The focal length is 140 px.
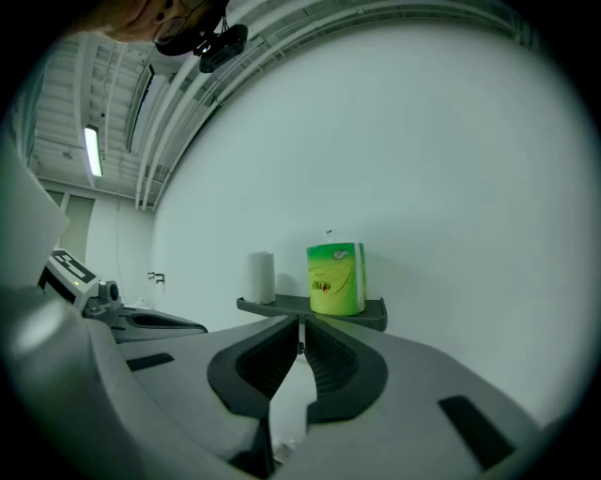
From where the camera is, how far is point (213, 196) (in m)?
0.575

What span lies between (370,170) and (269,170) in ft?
0.941

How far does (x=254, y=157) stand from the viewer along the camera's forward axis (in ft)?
1.486

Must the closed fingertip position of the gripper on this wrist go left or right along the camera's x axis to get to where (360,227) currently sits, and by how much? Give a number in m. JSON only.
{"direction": "right", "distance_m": 0.120}

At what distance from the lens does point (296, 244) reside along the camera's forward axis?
0.327 metres

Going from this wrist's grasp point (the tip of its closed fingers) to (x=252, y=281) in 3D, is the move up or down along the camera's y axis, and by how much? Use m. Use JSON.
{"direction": "down", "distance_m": 0.028}

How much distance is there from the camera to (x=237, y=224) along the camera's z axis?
0.454 meters

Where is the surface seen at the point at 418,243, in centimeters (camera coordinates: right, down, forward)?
(19.9, 0.5, 19.9)

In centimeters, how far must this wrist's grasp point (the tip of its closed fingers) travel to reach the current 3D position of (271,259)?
18.1

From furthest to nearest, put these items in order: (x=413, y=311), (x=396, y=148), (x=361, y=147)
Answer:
(x=361, y=147) → (x=396, y=148) → (x=413, y=311)

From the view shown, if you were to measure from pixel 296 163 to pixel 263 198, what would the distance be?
137 mm

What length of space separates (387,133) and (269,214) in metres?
0.346

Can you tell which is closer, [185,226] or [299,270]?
[299,270]

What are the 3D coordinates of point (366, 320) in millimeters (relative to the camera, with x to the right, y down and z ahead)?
(83, 100, 154)

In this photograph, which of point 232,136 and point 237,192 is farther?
point 232,136

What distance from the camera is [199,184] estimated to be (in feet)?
2.300

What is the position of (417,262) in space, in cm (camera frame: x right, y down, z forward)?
(19.6, 3.8, 19.7)

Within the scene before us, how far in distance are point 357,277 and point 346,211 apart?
5.60 inches

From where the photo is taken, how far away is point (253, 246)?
40.4 cm

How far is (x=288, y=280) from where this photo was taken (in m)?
0.328

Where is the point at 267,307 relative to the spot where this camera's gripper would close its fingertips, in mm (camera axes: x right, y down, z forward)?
(-52, 65, 128)

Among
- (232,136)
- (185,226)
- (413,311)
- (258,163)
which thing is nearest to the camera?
(413,311)

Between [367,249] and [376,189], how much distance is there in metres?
0.117

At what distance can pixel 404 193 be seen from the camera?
0.216 m

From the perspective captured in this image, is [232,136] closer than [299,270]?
No

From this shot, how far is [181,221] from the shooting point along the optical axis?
80.6cm

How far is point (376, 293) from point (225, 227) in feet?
1.674
